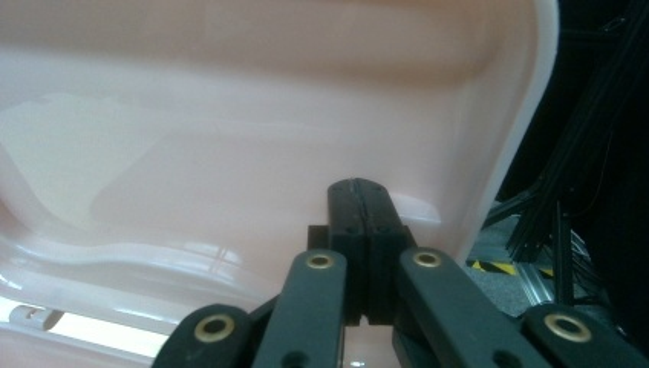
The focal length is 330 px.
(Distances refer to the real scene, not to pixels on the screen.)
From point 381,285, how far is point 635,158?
1211mm

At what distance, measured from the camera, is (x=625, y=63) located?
32.83 inches

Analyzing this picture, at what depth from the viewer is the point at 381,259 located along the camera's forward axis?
79 mm

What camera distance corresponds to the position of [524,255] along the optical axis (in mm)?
1177

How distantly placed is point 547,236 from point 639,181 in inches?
11.93

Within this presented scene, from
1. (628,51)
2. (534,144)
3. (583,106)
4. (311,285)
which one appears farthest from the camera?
(534,144)

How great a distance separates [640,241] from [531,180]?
0.336 metres

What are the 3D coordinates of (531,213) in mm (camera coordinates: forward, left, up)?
(1105, -695, -100)

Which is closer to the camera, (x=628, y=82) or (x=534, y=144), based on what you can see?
(x=628, y=82)

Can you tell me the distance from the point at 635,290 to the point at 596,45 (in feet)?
2.211

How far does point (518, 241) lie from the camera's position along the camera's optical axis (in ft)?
3.848

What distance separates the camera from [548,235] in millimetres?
1123

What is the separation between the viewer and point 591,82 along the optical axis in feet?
2.973

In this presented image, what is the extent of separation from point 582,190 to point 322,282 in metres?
1.285

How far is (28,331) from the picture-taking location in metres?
0.163

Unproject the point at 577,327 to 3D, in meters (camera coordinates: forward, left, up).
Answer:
(0.053, -0.041, -0.023)

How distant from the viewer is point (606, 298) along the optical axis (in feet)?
3.305

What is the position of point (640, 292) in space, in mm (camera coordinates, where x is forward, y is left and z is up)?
(898, -859, -293)

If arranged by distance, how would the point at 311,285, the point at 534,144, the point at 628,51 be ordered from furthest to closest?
the point at 534,144 > the point at 628,51 > the point at 311,285

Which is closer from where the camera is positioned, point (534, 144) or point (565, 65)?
point (565, 65)

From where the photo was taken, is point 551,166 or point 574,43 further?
point 551,166

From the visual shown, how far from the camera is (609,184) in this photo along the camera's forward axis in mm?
1017

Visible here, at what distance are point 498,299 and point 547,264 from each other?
0.278 meters
